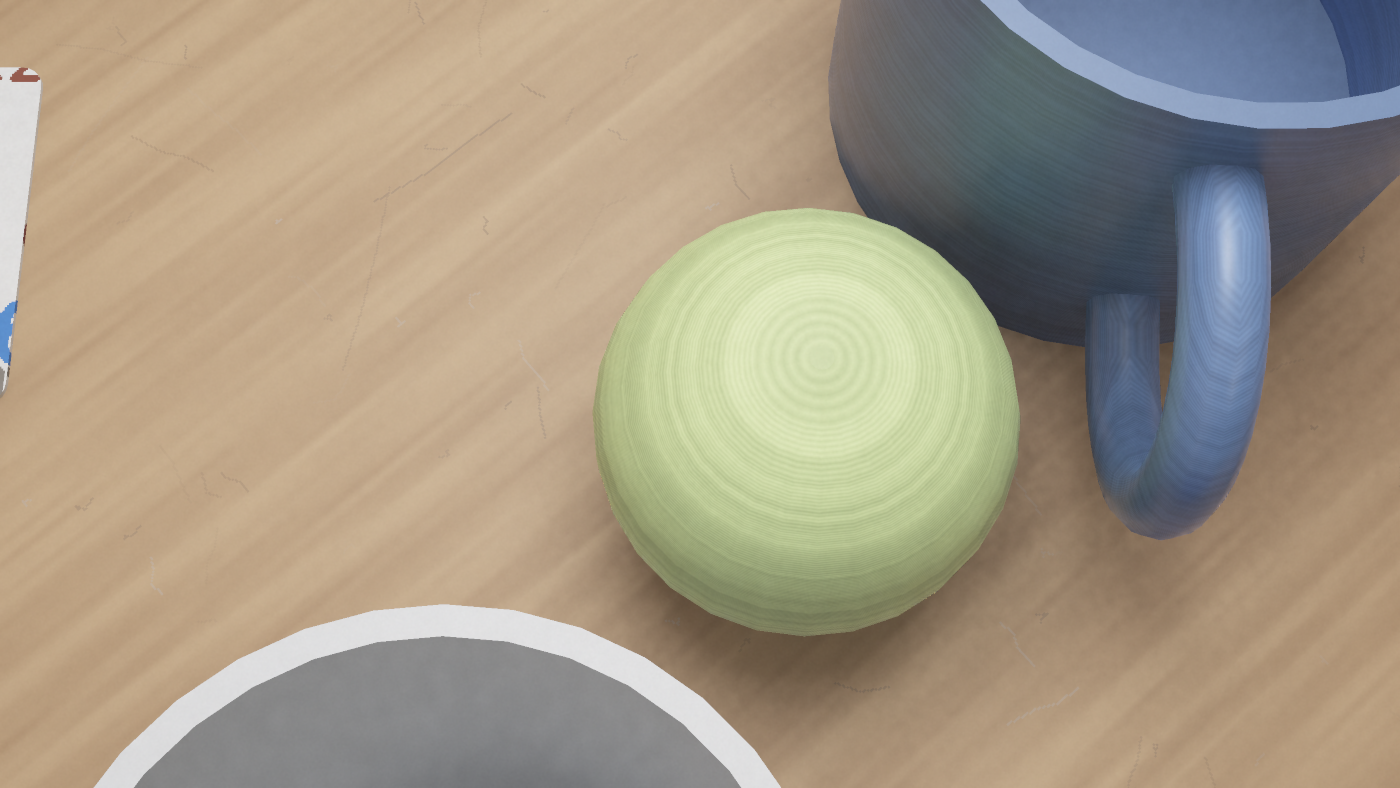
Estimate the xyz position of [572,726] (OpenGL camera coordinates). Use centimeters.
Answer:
(-1.4, -3.6, -18.1)

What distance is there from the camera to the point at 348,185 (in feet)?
0.831

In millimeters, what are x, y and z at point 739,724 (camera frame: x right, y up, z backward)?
(5, -46, -231)

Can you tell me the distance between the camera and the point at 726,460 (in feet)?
0.624

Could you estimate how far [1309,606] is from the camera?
237mm

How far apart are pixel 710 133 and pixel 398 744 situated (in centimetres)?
11.0

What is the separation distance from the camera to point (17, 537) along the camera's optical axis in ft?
0.779

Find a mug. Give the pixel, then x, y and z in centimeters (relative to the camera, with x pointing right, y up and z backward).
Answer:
(1105,182), at (4.7, 2.5, -19.5)

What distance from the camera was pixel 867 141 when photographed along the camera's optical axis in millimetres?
235

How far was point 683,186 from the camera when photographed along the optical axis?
254 mm

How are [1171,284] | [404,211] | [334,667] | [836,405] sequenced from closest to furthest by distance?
[334,667] < [836,405] < [1171,284] < [404,211]

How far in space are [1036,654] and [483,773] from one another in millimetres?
79

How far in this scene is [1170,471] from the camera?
0.612 ft

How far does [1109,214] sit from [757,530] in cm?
5.8

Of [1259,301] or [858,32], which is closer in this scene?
[1259,301]

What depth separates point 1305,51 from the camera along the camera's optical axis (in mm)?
257

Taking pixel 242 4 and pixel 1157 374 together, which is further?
pixel 242 4

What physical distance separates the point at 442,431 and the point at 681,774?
0.287ft
